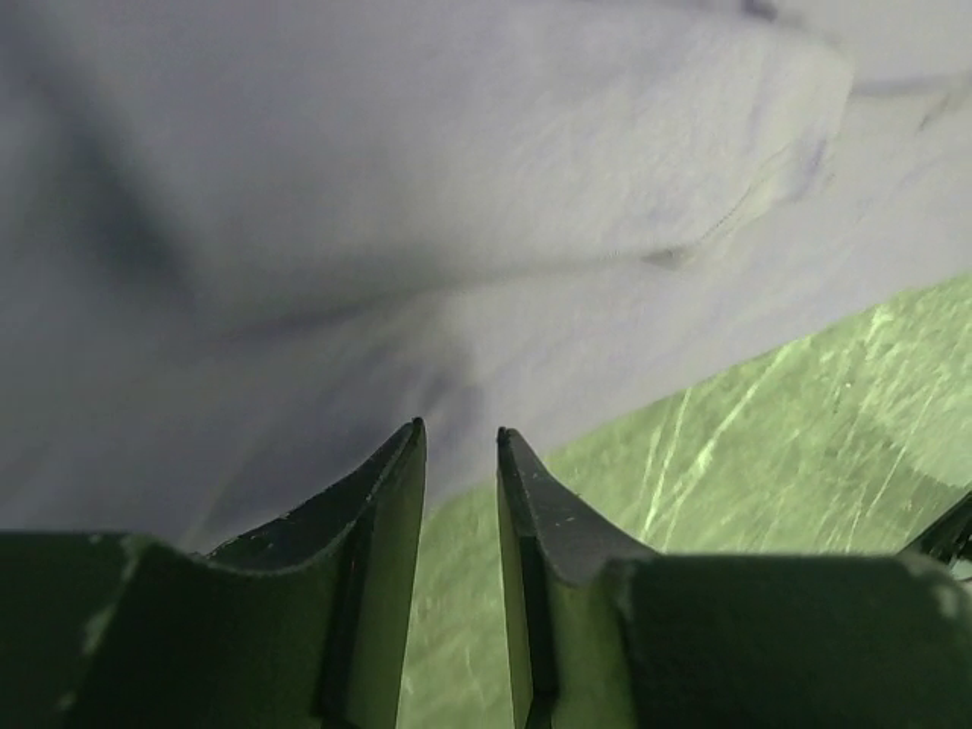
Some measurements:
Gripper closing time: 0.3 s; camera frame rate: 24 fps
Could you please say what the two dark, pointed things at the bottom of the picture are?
Gripper fingers

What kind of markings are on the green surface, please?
Pale streaks and scratch-like lines

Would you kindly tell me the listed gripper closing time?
The listed gripper closing time is 0.3 s.

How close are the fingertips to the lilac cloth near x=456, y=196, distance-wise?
60mm.

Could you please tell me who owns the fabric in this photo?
Can't tell from the photo

